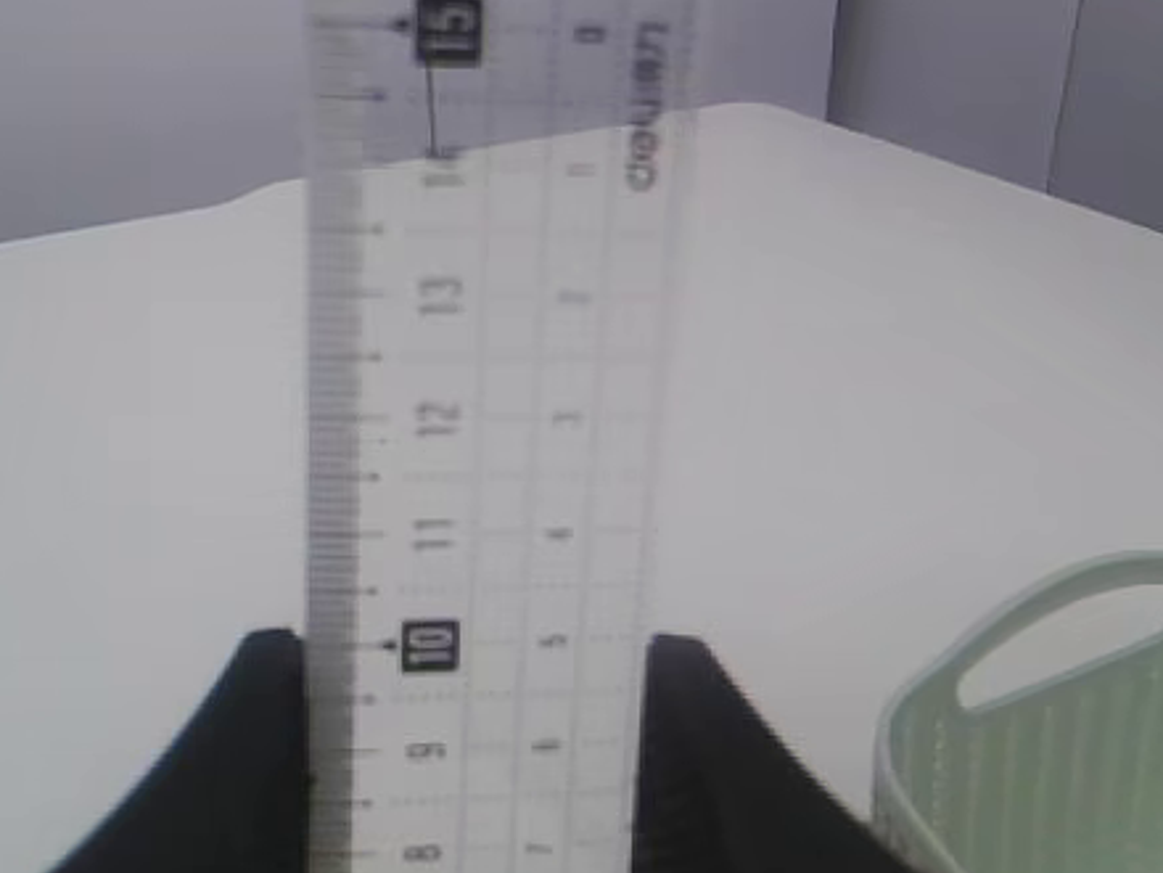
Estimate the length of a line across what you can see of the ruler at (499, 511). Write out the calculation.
Physical span ≈ 2.9 cm
Edge pixels: (310, 510), (648, 512)
Span in pixels = √((648 − 310)² + (512 − 510)²) = 338 px
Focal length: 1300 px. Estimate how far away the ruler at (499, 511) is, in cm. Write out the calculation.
Depth = focal length × physical span / span in pixels = 1300 × 2.9 / 338 = 11.2 cm
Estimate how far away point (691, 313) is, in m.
0.65
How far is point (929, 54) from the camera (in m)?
1.06
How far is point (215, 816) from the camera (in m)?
0.09
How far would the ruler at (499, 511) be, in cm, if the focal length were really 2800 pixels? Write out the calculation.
Depth = focal length × physical span / span in pixels = 2800 × 2.9 / 338 = 24.0 cm
